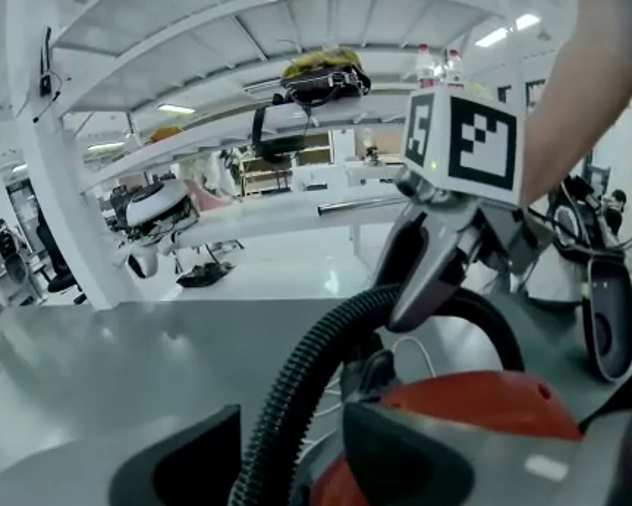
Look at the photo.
Of the two, the black ribbed hose seen at [318, 348] and the spot at pixel [125, 248], the one nearest the camera is the black ribbed hose seen at [318, 348].
Of the two, the spot at pixel [107, 354] and the spot at pixel [251, 267], the one nearest the camera is the spot at pixel [107, 354].
Of the two, the spot at pixel [94, 320] and the spot at pixel [313, 248], the one nearest the camera is the spot at pixel [94, 320].
Of the two, the spot at pixel [164, 181] and the spot at pixel [248, 258], the one nearest the camera is the spot at pixel [164, 181].
In the real scene, the black ribbed hose seen at [318, 348] and the spot at pixel [107, 354] are separated by 44.5 inches, point to point.
